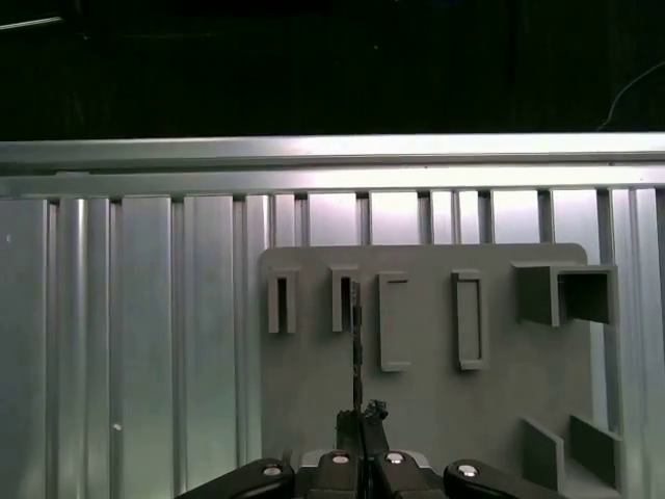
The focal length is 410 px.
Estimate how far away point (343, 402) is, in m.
0.253
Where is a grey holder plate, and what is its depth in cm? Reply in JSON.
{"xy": [476, 340], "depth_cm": 24.6}
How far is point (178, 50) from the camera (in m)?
1.033
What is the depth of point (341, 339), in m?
0.254
